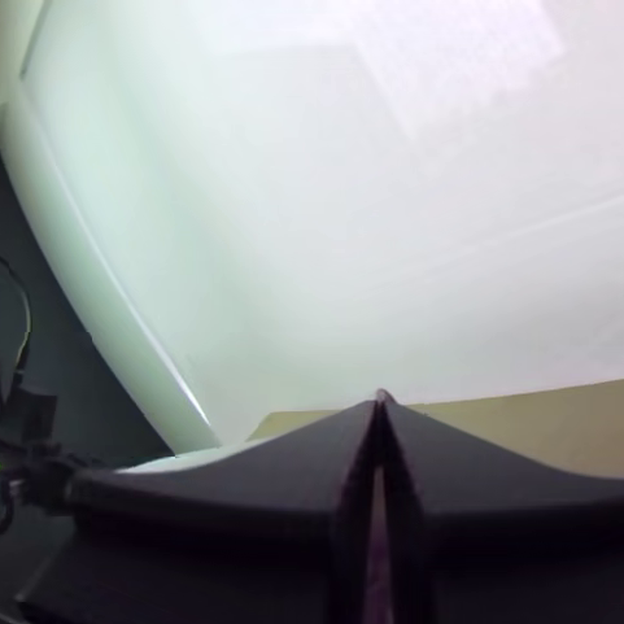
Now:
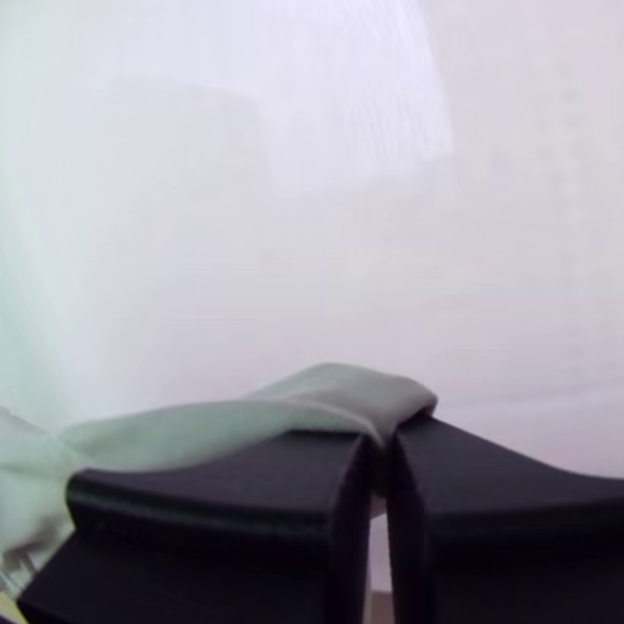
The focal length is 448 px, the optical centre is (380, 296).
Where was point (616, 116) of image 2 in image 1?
out of view
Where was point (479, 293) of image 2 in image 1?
[622, 48]
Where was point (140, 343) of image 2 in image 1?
[333, 181]
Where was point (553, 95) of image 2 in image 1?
out of view
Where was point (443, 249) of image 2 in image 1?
[583, 19]
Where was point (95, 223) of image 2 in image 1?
[271, 91]
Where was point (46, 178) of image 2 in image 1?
[210, 75]
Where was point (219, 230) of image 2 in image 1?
[394, 52]
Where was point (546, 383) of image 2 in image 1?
out of view
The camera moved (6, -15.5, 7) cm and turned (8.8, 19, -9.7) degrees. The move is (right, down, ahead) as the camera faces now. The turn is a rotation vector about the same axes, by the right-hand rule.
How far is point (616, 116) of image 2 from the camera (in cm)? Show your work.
In image 1: out of view, so can't triangulate
Estimated depth ≈ 31.3 cm
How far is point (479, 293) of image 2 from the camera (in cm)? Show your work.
In image 1: (622, 48)
Lens distortion: too large to triangulate
Estimated depth ≈ 38.6 cm
